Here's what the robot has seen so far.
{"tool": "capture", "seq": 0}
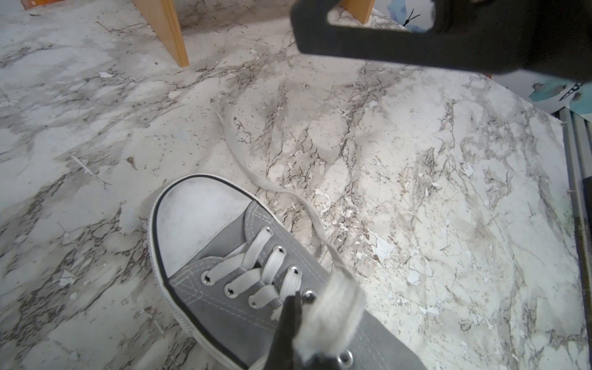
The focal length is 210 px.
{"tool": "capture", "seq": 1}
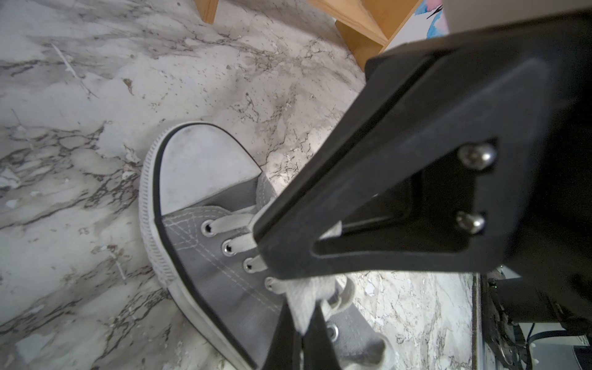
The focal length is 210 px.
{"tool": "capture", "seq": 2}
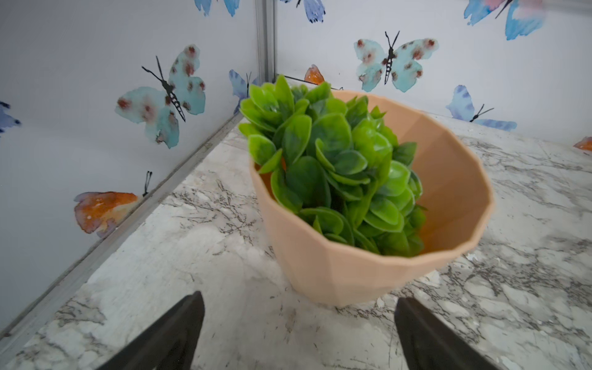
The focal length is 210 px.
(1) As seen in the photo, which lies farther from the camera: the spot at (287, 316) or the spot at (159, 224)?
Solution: Looks like the spot at (159, 224).
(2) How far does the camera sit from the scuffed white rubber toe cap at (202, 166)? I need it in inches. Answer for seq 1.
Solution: Maybe 5.0 inches.
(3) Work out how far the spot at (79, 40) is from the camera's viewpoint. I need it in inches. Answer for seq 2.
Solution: Roughly 8.0 inches.
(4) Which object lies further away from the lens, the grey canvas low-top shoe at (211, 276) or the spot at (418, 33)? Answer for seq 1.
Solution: The spot at (418, 33) is further.
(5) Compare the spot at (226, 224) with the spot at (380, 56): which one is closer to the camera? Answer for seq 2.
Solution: The spot at (226, 224) is the nearer one.
